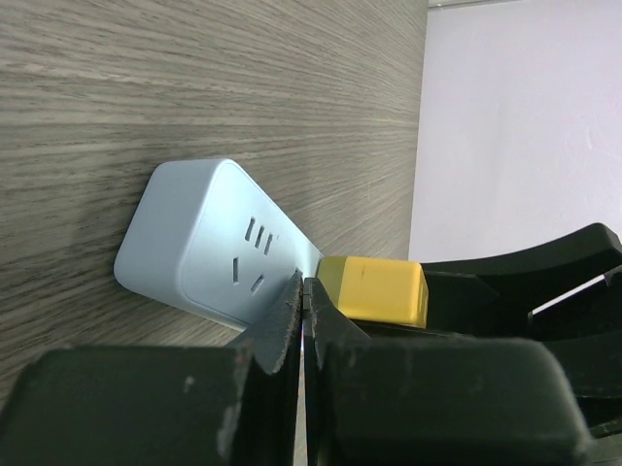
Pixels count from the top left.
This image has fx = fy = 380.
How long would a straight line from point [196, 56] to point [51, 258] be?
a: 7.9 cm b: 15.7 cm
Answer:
a: 7.9 cm
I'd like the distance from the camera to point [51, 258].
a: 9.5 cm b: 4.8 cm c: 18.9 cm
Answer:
a: 9.5 cm
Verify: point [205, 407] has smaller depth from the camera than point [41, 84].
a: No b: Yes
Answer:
b: Yes
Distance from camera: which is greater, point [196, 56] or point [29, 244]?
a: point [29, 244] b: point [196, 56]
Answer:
b: point [196, 56]
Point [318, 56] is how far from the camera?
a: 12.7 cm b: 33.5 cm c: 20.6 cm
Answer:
c: 20.6 cm
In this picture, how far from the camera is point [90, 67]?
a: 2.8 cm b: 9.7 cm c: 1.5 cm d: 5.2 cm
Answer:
b: 9.7 cm
